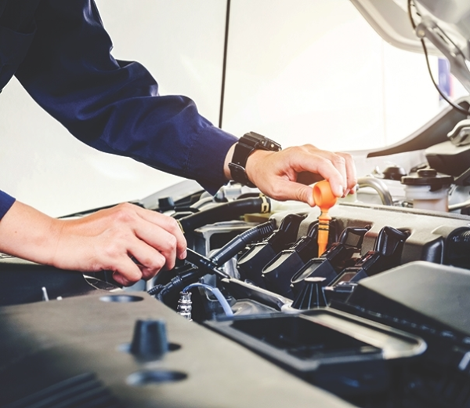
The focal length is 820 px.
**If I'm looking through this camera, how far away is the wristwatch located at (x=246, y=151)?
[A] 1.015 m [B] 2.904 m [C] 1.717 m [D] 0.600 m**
A

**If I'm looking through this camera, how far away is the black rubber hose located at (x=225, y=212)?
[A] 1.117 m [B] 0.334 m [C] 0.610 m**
A

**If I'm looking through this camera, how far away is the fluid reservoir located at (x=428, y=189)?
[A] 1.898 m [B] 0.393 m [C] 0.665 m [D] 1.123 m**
D

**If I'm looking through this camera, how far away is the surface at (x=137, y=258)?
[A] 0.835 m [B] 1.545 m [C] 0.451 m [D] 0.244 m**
A

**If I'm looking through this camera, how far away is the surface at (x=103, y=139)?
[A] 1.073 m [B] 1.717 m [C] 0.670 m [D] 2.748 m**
A

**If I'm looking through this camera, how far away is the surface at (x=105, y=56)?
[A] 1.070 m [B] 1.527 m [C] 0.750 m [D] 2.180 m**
A

